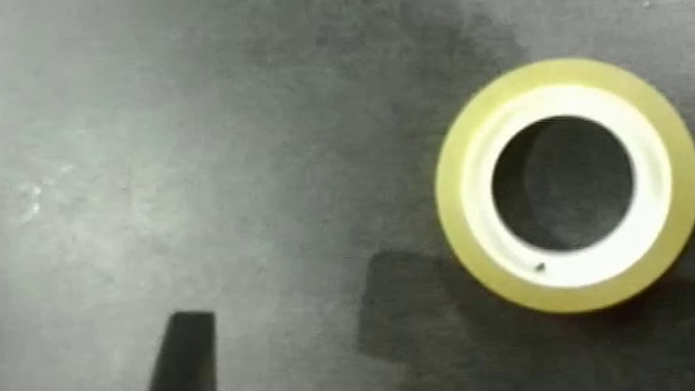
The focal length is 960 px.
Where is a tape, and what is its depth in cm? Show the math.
Location: (550, 280)
Endpoints: (567, 59), (567, 311)
Size in pixels = 311 - 59 = 252 px
Real size ≈ 4.6 cm
Distance from the camera = focal length × real size / size in pixels = 960 × 4.6 / 252 = 17.5 cm
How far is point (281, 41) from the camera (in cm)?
19.7
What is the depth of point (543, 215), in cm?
18.7
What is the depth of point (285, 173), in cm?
19.9
